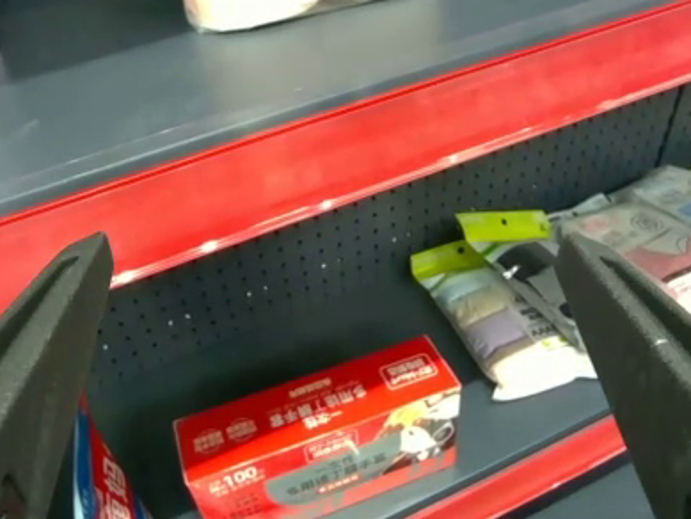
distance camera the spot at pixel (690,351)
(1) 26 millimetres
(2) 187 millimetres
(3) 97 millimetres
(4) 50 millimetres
3

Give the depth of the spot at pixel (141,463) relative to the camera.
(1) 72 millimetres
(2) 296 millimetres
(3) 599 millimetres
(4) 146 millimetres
3

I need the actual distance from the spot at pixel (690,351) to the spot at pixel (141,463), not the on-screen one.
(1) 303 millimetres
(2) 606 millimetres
2

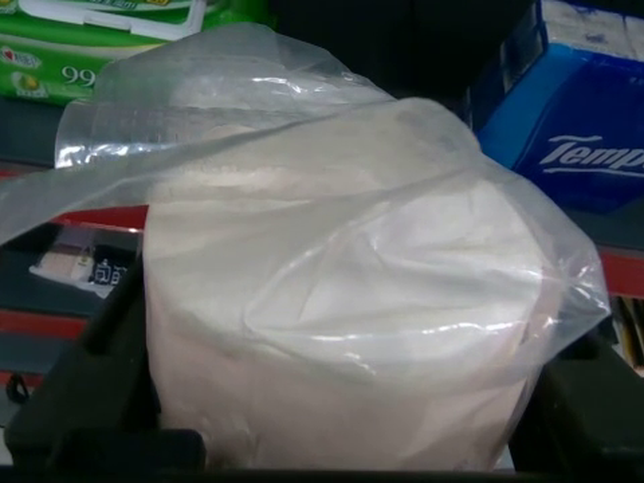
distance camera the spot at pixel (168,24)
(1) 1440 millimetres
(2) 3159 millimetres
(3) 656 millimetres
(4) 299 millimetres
4

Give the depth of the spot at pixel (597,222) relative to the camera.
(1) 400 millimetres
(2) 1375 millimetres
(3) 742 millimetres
1

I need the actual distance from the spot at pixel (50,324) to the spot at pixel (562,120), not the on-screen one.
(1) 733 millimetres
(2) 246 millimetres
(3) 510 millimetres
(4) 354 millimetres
1

